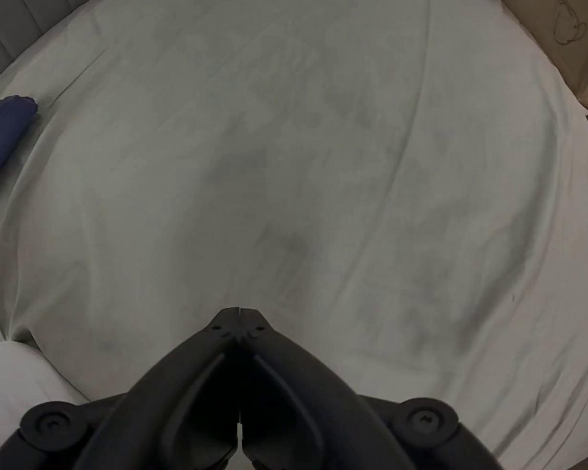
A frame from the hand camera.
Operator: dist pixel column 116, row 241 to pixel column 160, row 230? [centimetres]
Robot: 4.1cm
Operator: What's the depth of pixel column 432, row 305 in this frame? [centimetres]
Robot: 17.9cm
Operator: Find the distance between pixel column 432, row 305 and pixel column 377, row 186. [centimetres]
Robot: 10.0cm
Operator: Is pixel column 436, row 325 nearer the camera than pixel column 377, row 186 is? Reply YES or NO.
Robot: YES
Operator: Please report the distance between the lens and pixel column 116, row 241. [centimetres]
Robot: 18.8cm
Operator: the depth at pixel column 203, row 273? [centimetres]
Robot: 18.4cm
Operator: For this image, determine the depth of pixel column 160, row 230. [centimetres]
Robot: 19.4cm
